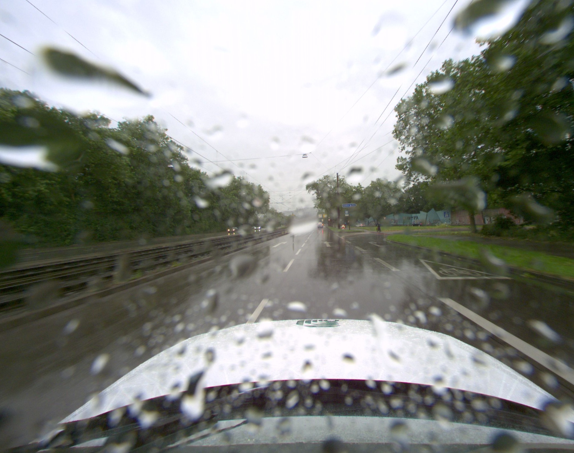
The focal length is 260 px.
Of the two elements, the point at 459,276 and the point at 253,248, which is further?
the point at 253,248

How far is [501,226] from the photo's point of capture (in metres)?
19.1

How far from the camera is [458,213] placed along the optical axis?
215 ft

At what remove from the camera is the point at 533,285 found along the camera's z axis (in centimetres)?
667

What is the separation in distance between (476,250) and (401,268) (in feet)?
15.7

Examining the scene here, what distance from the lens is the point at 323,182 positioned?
187ft

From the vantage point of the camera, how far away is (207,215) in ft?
212

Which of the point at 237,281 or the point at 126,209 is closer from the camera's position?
the point at 237,281

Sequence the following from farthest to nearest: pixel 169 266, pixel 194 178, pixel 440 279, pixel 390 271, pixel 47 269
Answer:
pixel 194 178 → pixel 47 269 → pixel 169 266 → pixel 390 271 → pixel 440 279

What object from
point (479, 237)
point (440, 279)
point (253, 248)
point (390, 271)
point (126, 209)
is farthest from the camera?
point (126, 209)

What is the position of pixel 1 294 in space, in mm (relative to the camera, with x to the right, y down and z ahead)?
(-6488, 1519, 6770)

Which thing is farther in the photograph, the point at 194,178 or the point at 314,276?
the point at 194,178

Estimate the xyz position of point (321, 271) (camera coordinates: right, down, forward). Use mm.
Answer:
(1091, 1370, 8047)

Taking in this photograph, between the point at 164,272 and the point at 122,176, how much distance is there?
28.2 metres

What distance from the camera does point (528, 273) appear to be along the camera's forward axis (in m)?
6.66

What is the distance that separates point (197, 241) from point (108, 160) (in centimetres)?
1491

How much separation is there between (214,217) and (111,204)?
115 ft

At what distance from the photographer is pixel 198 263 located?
10.6 m

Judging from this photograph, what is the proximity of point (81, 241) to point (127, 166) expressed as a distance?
9.36 m

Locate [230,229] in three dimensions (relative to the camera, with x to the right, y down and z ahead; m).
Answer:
(-16.92, 0.92, 82.11)

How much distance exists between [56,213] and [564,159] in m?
41.7

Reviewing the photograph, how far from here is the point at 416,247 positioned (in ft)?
49.3

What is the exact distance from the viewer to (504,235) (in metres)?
19.2
